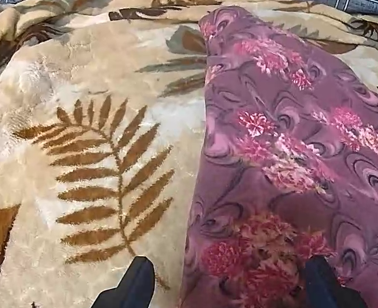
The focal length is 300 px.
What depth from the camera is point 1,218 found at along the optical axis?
0.215 metres

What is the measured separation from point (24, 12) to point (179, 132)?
283 mm

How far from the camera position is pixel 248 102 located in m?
0.192

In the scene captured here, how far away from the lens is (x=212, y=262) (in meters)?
0.143

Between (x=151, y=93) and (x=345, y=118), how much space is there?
0.174 m

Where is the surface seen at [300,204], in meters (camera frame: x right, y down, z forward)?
(0.059, 0.026, 0.149)

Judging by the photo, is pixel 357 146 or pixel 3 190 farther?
pixel 3 190

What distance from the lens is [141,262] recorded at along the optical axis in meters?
0.110

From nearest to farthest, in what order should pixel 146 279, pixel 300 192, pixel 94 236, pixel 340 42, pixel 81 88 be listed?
pixel 146 279
pixel 300 192
pixel 94 236
pixel 81 88
pixel 340 42

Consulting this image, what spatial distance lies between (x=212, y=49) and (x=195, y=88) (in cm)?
4.0

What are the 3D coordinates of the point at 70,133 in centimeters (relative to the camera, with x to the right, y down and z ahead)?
(-10.8, -2.0, 25.5)

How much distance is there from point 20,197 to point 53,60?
0.459ft

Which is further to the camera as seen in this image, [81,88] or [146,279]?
[81,88]

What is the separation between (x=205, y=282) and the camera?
0.140 m

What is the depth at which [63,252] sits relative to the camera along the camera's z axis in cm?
20.3

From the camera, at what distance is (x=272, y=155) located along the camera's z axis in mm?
171

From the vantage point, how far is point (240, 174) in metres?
0.158

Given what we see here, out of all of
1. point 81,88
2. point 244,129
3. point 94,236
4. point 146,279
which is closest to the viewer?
point 146,279

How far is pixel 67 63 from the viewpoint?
0.288 metres

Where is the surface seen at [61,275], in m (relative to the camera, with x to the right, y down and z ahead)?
(-0.099, 0.087, 0.196)

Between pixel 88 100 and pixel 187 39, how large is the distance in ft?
0.450

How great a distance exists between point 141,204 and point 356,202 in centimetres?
15.0
